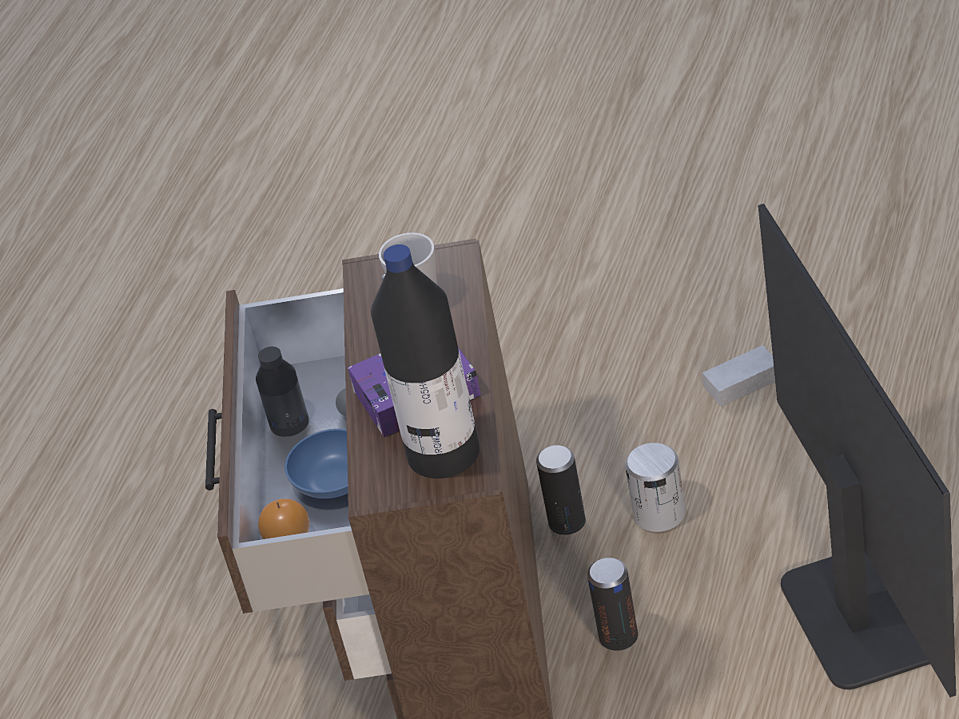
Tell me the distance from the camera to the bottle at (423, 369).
~262 centimetres.
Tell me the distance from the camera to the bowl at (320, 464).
~299 centimetres.
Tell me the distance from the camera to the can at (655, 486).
~318 centimetres.
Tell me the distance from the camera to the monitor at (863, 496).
~288 centimetres.
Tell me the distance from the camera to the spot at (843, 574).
~299 centimetres.
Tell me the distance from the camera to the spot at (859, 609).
~302 centimetres.
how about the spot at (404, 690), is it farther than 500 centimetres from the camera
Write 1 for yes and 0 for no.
0
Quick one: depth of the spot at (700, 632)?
~310 centimetres.
